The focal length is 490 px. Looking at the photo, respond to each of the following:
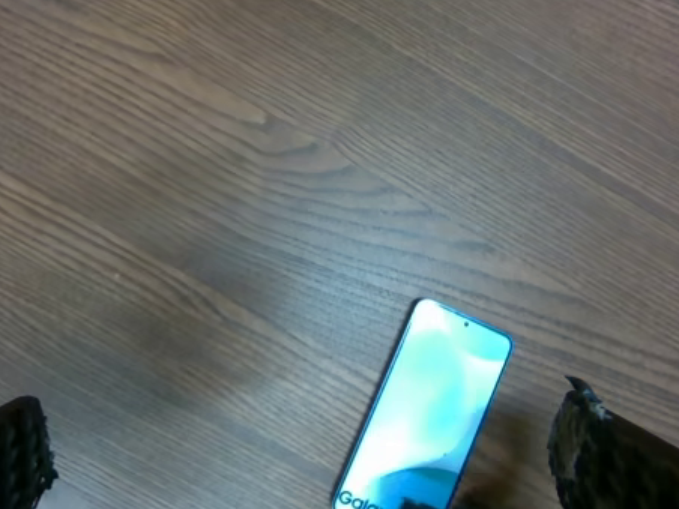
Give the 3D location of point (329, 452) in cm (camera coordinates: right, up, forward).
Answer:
(-0.7, -13.5, 33.4)

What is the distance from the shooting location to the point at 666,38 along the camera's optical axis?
0.401 meters

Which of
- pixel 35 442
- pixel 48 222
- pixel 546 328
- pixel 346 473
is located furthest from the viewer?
pixel 546 328

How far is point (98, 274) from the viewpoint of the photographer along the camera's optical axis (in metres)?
0.306

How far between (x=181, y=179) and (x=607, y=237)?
0.313 m

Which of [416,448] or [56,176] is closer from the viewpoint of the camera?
[56,176]

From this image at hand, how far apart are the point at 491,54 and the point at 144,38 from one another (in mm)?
249

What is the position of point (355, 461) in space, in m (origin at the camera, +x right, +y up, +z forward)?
(0.010, -0.140, 0.333)

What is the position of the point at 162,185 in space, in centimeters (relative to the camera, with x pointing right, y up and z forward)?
(-11.9, 4.6, 31.7)

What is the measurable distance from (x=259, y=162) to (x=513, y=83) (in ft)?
0.646

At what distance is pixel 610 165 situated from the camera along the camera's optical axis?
0.386 meters

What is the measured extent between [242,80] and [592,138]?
0.860ft

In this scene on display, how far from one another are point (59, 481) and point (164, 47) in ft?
0.973

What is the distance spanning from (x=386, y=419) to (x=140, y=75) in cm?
28.8

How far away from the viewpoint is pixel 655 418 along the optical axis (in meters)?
0.385

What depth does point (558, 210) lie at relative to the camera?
37.6 cm

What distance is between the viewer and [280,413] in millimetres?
328

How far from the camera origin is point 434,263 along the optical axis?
0.354 meters

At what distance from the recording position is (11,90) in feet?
0.980

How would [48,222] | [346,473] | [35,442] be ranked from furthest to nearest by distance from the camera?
1. [346,473]
2. [48,222]
3. [35,442]

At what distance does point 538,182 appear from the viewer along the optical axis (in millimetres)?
374

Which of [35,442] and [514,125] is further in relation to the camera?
[514,125]

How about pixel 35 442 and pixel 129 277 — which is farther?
pixel 129 277
